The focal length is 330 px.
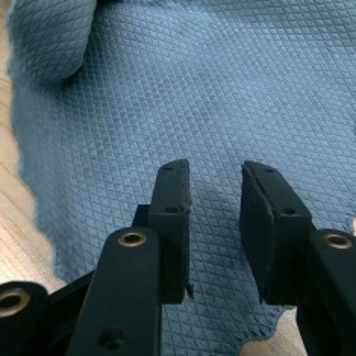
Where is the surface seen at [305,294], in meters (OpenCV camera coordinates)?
(0.027, 0.025, 0.070)

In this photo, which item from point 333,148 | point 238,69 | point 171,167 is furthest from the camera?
point 238,69

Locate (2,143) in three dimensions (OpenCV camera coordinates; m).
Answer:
(-0.067, -0.013, 0.128)

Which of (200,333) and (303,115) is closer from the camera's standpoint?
(200,333)

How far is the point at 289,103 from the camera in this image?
134 mm

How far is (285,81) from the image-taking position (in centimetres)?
14.0

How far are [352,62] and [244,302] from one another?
11.7 centimetres

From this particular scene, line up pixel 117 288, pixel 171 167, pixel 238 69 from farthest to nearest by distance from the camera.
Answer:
pixel 238 69 > pixel 171 167 > pixel 117 288

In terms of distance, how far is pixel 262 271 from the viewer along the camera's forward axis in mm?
76

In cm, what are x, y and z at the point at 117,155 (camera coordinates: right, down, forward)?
(-2.0, -0.8, 11.0)

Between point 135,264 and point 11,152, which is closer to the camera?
point 135,264

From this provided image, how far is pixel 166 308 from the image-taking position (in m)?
0.09

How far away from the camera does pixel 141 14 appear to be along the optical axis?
15.2 cm

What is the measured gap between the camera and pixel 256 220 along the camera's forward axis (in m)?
0.08

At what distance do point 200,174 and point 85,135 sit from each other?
0.04m

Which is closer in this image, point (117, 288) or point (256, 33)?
point (117, 288)

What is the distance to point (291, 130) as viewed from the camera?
5.03 inches

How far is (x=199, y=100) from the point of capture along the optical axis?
0.442ft

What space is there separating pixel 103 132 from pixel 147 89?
0.03 m

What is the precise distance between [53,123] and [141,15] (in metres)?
0.07

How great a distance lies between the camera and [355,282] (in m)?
0.06

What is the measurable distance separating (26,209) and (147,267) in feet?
0.24

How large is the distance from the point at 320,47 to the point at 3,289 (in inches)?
6.07
